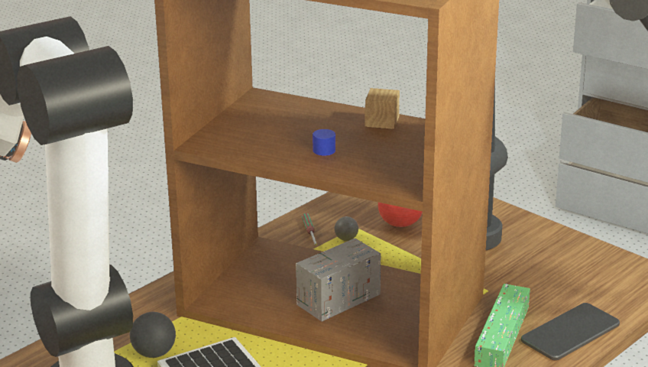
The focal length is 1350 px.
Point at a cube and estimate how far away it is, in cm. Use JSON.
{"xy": [382, 108], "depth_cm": 206.6}
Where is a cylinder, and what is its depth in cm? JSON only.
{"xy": [324, 142], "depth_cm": 199.0}
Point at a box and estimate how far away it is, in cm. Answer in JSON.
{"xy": [338, 279], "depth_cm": 210.9}
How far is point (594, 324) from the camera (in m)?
2.119
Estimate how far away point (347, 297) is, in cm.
213.9
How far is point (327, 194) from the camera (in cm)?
252.5
